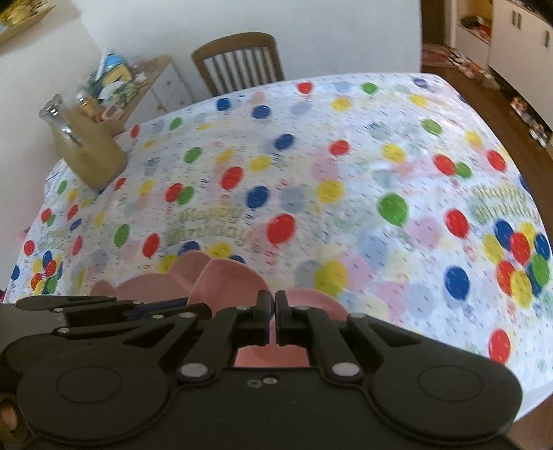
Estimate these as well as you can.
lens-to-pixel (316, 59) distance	104.5 cm
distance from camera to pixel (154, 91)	91.0 cm
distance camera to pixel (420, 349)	6.0 cm
